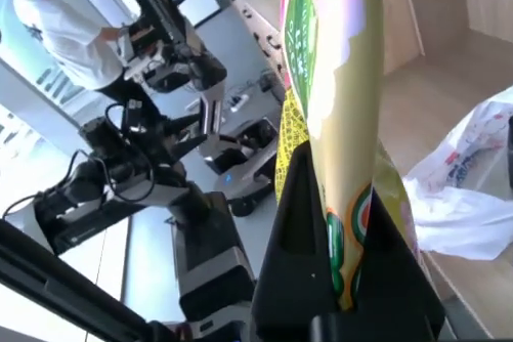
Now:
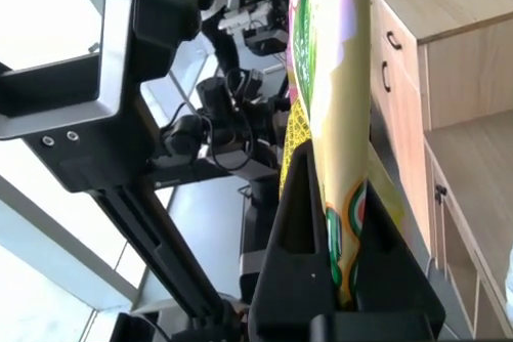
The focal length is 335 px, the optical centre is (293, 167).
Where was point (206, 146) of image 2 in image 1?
[109, 187]
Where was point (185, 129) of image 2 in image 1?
[82, 175]
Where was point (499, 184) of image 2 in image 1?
[392, 139]
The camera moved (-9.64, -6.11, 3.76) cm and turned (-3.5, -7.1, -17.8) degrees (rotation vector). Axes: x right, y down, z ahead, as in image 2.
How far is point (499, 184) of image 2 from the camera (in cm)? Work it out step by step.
Match in image 1: (392, 139)
Lens distortion: small
Corrected for the turn = (392, 139) rotated by (3.5, 7.1, 17.8) degrees = (446, 157)
Parallax in x = 446 - 499 = -53 px
Pixels from centre = 446 - 293 = 153 px
Depth = (focal length · move right - pixels from centre · move ahead) / parallax = (335 · (-9.64) - 153 · 3.76) / (-53) = (-3229.4 - 575.28) / (-53) = -3804.68 / (-53) = 71.8 cm
